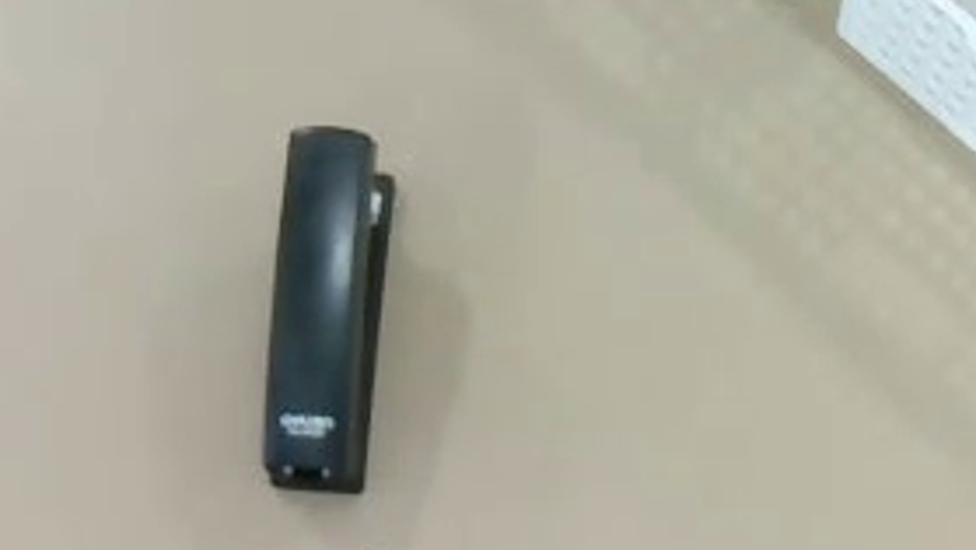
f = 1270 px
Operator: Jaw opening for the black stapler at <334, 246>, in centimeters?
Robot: 3.5 centimeters
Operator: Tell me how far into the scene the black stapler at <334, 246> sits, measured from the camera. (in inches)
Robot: 15.8 inches
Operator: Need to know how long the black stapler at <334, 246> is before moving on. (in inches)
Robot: 4.7 inches
